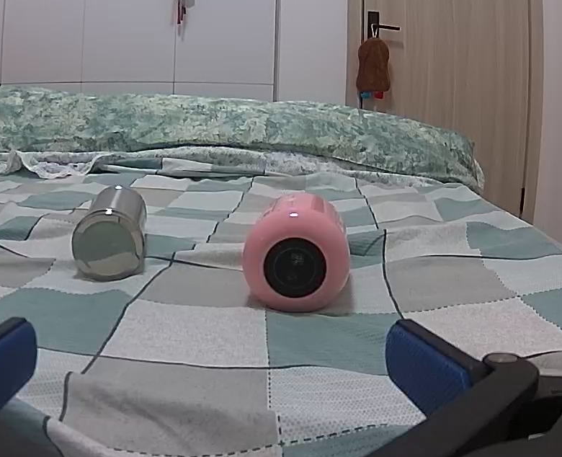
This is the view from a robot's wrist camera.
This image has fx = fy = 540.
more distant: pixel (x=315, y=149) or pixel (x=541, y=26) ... Pixel (x=541, y=26)
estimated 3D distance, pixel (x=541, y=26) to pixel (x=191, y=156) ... 193 centimeters
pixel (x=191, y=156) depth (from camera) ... 103 centimeters
